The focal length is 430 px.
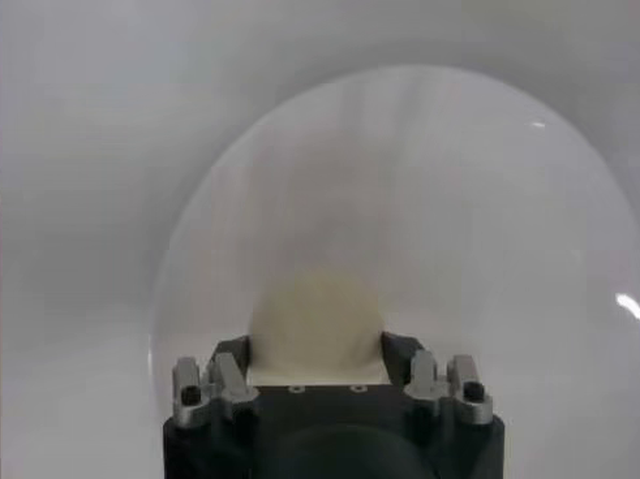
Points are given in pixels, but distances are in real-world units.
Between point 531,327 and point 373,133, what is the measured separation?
0.534ft

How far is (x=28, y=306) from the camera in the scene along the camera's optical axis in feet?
0.735

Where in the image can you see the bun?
(317, 323)

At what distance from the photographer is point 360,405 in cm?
15.2

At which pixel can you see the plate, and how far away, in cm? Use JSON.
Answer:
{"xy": [503, 221], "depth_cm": 27.6}

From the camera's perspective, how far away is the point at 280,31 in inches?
9.92

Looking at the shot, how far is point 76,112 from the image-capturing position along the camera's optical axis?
22.8 centimetres

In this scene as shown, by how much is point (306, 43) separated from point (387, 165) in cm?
8.7

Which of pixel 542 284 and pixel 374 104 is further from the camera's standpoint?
pixel 542 284

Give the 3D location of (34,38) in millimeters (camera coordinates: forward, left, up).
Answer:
(223, 154, 108)

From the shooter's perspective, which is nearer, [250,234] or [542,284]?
[250,234]

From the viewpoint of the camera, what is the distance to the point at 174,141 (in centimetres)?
24.0

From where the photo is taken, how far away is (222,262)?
22.8 centimetres

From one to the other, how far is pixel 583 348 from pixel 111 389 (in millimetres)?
293

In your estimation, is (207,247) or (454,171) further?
(454,171)

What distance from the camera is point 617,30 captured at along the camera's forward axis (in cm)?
30.3

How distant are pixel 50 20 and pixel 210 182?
0.128 meters

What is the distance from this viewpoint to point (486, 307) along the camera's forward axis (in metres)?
0.278

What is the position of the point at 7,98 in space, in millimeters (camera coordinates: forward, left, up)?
(221, 168, 76)
